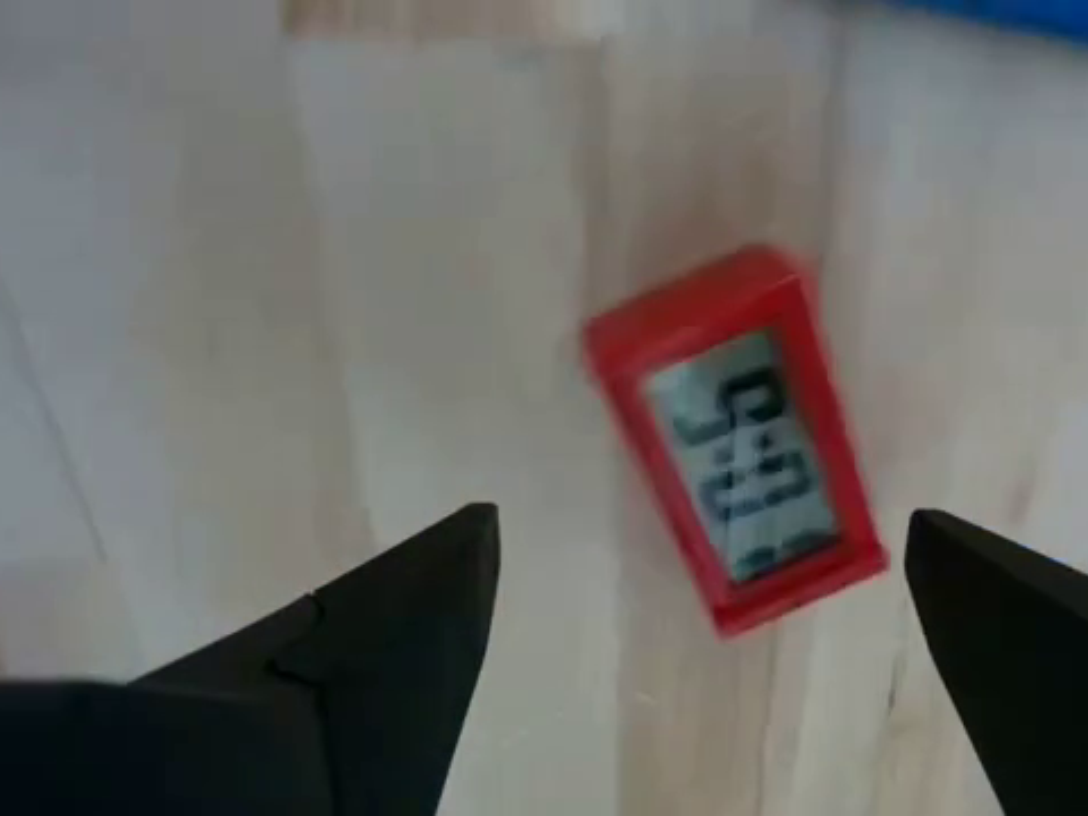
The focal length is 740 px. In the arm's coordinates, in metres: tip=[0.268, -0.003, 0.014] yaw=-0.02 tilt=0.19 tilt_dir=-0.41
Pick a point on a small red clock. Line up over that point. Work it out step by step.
Small red clock: pixel (706, 352)
Spot straight below the gripper: (680, 479)
Error right in the picture: about 0.004 m
Error up in the picture: about 0.023 m
Picture right, in the arm's axes = (cos(yaw), sin(yaw)) = (cos(-0.02), sin(-0.02)) = (1.000, -0.020)
Picture up, in the arm's axes = (-sin(yaw), cos(yaw)) = (0.020, 1.000)
Move = error right * picture right + error up * picture up = 0.004 * (1.000, -0.020) + 0.023 * (0.020, 1.000) = (0.004, 0.023) m
Goal = tip + move = (0.268, -0.003) + (0.004, 0.023) = (0.272, 0.020) m
Length of the move = sqrt(0.004^2 + 0.023^2) = 0.023 m
Lined up already (within 0.02 m)? 0.023 >= 0.02, so no
